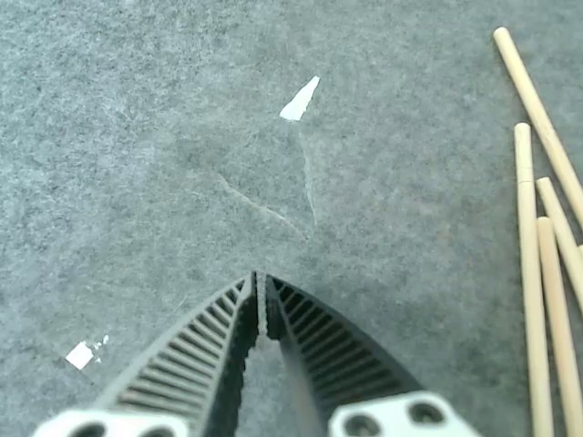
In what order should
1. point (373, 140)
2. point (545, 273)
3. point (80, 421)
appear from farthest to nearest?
point (373, 140) → point (545, 273) → point (80, 421)

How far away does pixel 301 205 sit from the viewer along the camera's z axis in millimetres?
166

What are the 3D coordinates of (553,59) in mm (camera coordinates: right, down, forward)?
(114, -70, 180)

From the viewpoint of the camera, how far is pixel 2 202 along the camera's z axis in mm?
170

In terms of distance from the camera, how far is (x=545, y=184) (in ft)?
0.528

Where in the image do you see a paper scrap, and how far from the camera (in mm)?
[301, 98], 179 mm

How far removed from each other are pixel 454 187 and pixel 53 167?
6.53 inches

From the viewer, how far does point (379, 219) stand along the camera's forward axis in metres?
0.163

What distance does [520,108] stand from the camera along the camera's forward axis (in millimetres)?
174

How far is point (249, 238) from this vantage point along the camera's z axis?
0.162m

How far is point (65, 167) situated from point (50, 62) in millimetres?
54

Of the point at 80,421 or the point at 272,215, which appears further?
the point at 272,215

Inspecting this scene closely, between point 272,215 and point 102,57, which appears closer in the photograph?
point 272,215

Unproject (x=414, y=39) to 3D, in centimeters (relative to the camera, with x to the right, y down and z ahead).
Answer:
(5.5, -8.0, 18.5)

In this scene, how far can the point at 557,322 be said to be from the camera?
145 millimetres

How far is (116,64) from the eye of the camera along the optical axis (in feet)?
0.614

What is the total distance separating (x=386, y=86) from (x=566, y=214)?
3.46 inches

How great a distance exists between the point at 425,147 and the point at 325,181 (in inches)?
1.74
